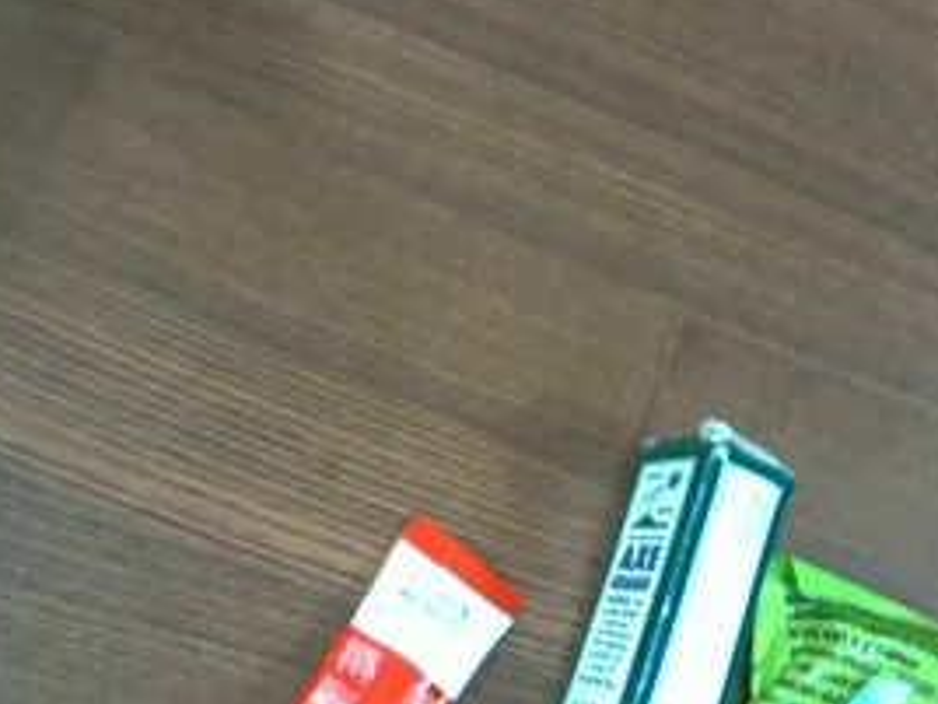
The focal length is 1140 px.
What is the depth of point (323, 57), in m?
0.28
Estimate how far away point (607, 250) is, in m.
0.30
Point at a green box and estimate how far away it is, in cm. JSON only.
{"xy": [663, 670], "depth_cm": 25.2}
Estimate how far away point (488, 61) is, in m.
0.30
